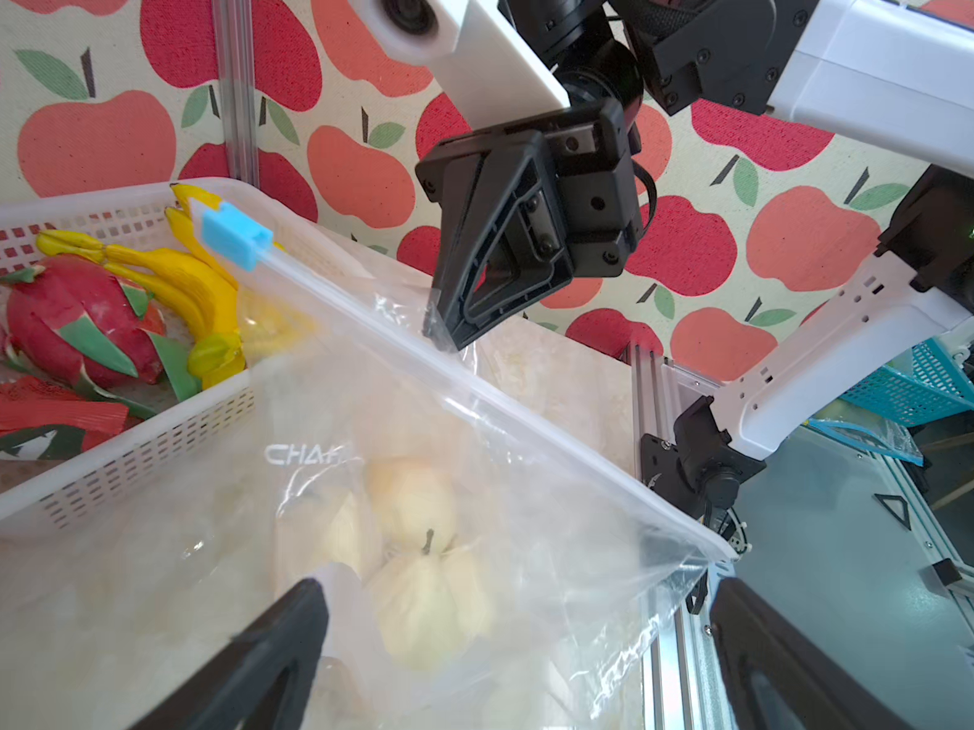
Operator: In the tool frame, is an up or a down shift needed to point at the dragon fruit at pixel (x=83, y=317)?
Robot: Down
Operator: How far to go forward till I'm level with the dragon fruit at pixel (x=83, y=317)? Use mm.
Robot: 244 millimeters
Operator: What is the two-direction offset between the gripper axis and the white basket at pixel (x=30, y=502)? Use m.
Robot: Left 0.272 meters; down 0.081 meters
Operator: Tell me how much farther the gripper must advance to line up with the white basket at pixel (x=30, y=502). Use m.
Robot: 0.110 meters
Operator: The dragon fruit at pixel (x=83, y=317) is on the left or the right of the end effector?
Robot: Left
